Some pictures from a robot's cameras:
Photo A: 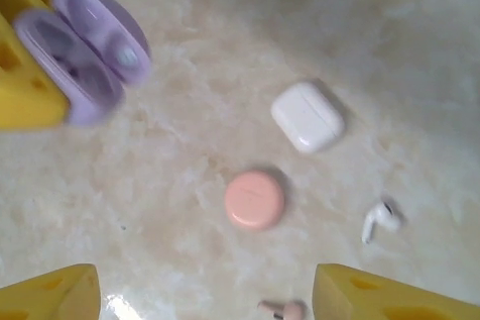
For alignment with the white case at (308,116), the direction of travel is right.
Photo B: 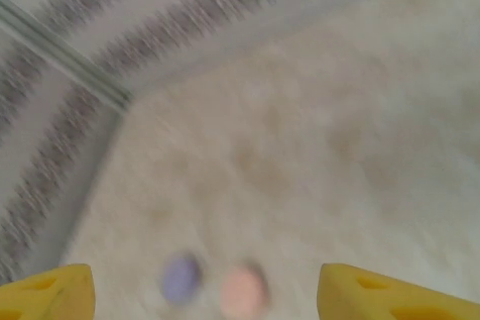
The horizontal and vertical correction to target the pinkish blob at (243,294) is 38 mm to the right and 228 mm down.
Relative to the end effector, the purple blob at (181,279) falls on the left.
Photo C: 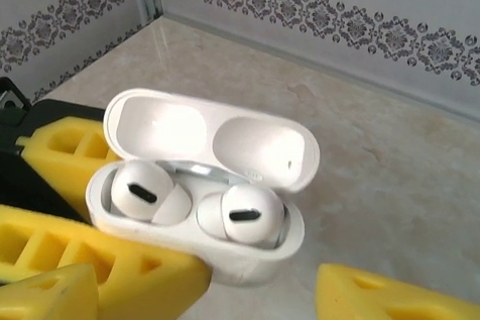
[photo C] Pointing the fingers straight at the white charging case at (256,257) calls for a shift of 13 mm to the right and 1 mm up.
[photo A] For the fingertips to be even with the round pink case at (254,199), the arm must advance 190 mm.
